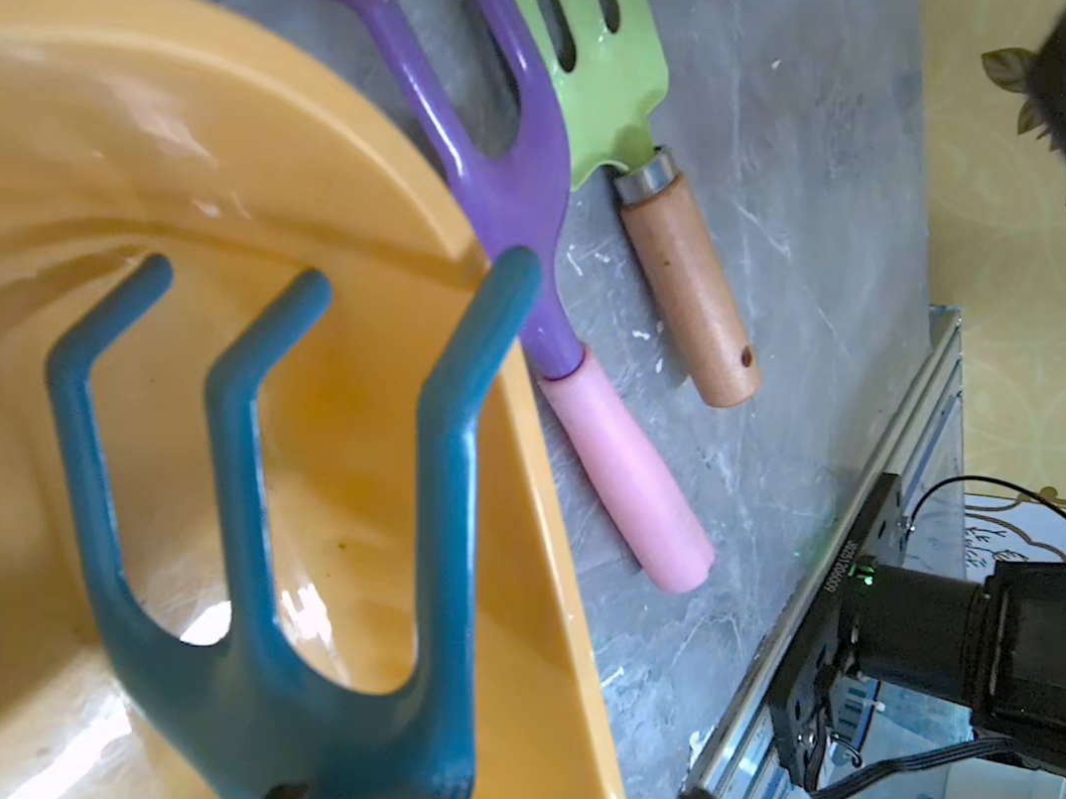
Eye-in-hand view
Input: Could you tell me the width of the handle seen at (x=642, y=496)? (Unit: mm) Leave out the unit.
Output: 22
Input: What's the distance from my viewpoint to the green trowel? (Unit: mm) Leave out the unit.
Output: 206
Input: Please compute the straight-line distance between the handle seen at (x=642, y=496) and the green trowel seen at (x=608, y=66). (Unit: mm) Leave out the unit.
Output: 126
